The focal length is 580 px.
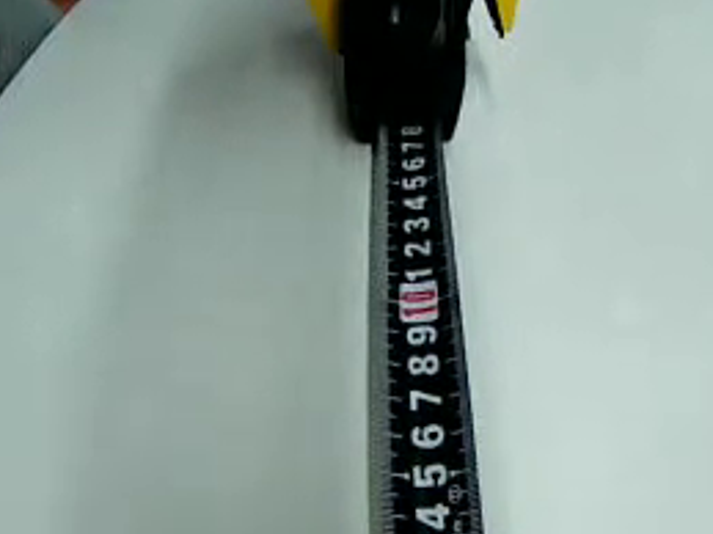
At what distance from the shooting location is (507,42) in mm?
268

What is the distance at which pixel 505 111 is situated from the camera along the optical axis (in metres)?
0.230

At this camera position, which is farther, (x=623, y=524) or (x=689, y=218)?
(x=689, y=218)

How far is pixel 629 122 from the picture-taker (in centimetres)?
22.1

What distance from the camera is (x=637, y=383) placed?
0.483 feet

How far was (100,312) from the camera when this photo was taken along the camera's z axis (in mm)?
189

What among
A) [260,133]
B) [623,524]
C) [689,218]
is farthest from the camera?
[260,133]

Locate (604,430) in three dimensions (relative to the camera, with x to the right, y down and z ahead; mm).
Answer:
(65, 42, 140)

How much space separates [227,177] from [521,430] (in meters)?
0.145

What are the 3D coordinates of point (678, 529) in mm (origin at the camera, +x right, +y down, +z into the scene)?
(81, 64, 119)

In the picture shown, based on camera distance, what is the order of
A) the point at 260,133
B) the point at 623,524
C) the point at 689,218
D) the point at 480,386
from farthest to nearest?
the point at 260,133 > the point at 689,218 > the point at 480,386 > the point at 623,524

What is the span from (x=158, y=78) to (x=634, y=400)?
0.883ft

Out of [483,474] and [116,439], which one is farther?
[116,439]

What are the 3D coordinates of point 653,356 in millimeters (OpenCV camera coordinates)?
(86, 24, 152)

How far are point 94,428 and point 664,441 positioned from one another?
166 mm

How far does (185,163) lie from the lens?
233 millimetres

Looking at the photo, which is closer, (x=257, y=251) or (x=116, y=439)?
(x=116, y=439)

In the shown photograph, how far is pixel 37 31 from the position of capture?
0.394 m

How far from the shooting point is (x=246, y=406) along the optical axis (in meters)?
0.159

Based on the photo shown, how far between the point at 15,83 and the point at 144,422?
301 millimetres

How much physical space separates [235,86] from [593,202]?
0.170m

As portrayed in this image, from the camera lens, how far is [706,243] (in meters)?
0.177

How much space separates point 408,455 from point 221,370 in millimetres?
65
